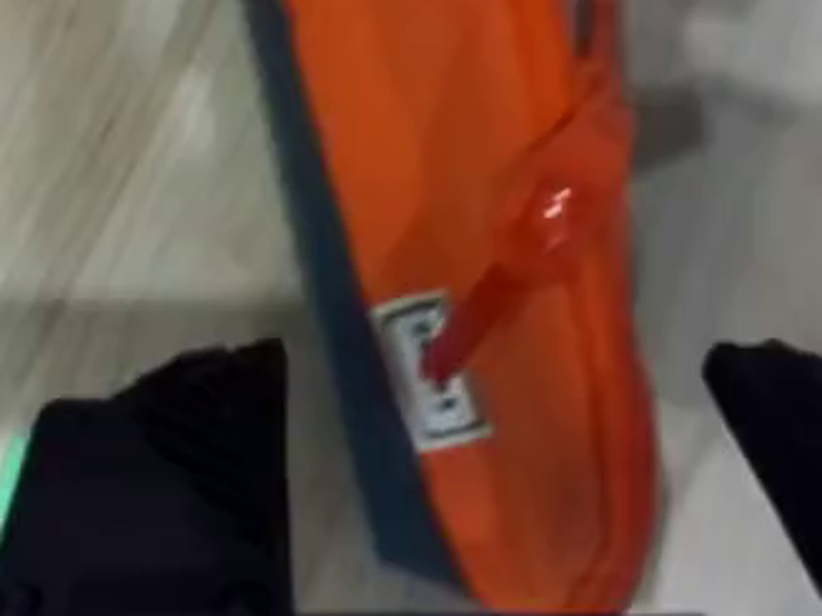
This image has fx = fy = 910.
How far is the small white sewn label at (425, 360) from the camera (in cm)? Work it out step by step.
True size: about 3.5 cm
Endpoints: (404, 299), (454, 443)
Size in the image = sqrt((454 - 404)^2 + (443 - 299)^2) = 152 px
Depth = focal length * true size / size in the image = 910 * 3.5 / 152 = 21.0 cm
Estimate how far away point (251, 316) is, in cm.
25.4
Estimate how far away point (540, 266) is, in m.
0.174
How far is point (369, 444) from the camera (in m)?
0.236
